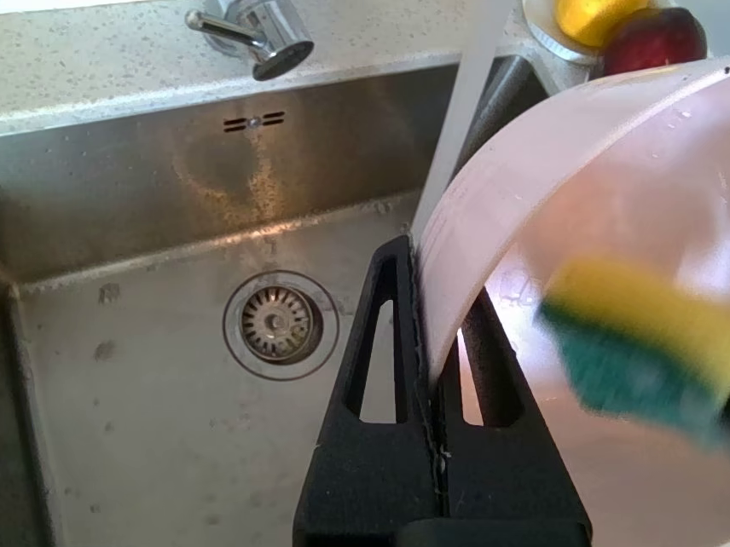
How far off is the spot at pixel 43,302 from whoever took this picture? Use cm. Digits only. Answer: 54.5
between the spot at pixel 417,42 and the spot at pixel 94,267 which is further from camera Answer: spot at pixel 94,267
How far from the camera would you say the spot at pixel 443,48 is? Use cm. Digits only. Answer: 48.9
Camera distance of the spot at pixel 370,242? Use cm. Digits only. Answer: 63.9
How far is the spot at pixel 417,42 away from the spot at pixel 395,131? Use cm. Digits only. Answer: 9.6
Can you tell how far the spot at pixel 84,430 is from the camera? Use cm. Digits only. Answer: 50.2
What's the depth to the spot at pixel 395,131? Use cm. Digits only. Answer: 55.8
